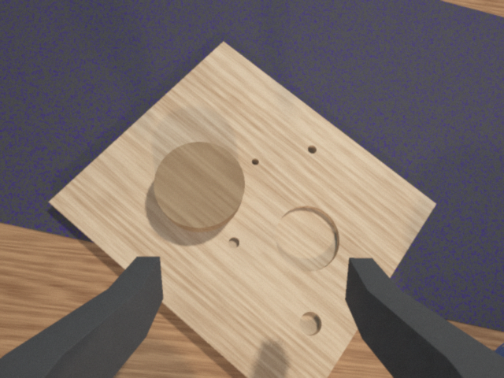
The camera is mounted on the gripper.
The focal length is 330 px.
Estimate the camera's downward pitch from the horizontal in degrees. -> About 72°.
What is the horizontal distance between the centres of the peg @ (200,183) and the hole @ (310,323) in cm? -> About 10.5cm.
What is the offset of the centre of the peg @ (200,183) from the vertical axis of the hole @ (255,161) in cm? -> About 4.1cm.
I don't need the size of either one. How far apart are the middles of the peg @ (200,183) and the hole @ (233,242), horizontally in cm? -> About 3.9cm.
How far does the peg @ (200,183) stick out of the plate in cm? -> About 1.6cm.
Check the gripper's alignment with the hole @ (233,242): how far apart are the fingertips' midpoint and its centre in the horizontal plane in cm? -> About 2.4cm.
